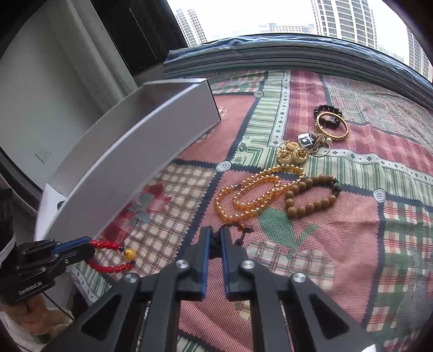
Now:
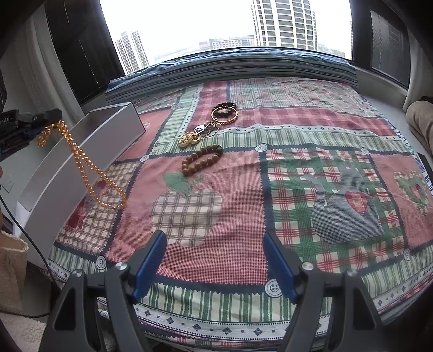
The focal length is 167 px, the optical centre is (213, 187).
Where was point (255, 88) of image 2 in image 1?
[354, 93]
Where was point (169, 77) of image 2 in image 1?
[246, 55]
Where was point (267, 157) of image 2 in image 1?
[384, 213]
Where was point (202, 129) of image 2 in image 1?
[309, 141]
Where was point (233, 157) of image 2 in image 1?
[351, 204]
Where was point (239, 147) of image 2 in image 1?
[357, 187]
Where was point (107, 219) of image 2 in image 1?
[161, 253]
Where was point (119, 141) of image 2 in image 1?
[185, 131]
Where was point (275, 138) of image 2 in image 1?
[391, 183]
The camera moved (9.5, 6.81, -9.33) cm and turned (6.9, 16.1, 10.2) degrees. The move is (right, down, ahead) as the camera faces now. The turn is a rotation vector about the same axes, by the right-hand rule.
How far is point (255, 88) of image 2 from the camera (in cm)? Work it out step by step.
In image 1: (354, 93)
Lens distortion: too large to triangulate
Depth by eye ≈ 47.8 cm
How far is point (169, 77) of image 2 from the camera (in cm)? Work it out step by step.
In image 1: (246, 55)
Lens distortion: too large to triangulate
Depth by eye ≈ 57.3 cm
